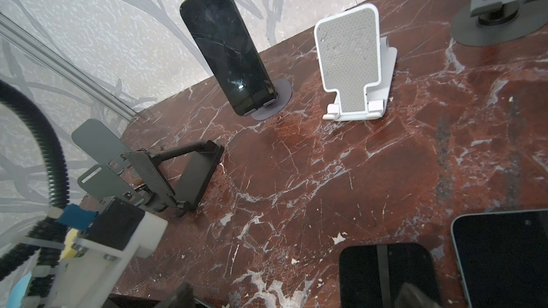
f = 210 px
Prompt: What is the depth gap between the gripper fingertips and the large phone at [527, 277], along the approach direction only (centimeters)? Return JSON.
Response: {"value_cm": 3}

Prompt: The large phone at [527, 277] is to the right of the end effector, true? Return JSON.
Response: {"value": true}

